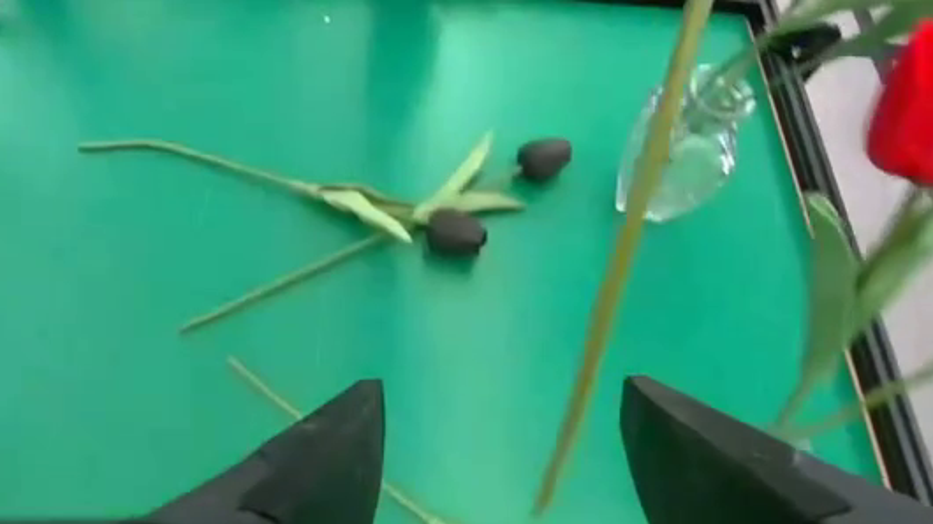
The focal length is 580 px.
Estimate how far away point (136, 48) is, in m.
0.526
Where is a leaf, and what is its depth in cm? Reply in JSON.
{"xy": [344, 199], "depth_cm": 46.6}
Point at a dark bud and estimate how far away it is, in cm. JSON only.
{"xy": [546, 152], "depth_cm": 49.0}
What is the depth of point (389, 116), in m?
0.524
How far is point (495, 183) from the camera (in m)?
0.506
